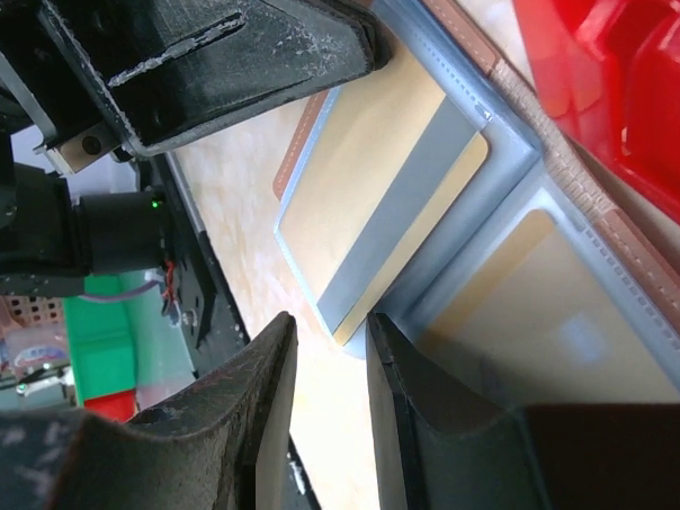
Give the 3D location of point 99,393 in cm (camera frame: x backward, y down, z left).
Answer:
(-71.9, 20.4, 35.4)

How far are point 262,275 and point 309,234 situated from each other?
0.08 metres

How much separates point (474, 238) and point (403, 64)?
5.1cm

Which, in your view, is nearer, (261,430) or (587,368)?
(261,430)

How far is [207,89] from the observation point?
0.473ft

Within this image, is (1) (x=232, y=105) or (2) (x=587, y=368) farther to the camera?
(1) (x=232, y=105)

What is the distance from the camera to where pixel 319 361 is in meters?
0.21

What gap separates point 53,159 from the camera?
149 millimetres

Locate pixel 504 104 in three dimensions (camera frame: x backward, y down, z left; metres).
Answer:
(-0.108, -0.034, -0.037)

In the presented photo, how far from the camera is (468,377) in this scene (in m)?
0.13

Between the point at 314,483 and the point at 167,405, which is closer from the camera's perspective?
the point at 167,405

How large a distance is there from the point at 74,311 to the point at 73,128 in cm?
61.7

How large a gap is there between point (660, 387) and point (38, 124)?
0.18 metres

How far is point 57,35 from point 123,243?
24.0 centimetres

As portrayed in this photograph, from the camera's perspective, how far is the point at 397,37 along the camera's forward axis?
132mm

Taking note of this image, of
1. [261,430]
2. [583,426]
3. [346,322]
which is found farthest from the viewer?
[346,322]

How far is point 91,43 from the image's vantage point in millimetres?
139

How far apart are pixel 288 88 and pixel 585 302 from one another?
0.295 feet

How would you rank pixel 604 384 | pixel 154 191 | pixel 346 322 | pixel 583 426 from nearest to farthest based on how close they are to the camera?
1. pixel 583 426
2. pixel 604 384
3. pixel 346 322
4. pixel 154 191

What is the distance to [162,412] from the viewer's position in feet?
0.24

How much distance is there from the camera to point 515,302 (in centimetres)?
11.4

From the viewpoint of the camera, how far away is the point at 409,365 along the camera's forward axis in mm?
99

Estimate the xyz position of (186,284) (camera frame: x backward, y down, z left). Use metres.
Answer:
(-0.360, 0.022, 0.113)
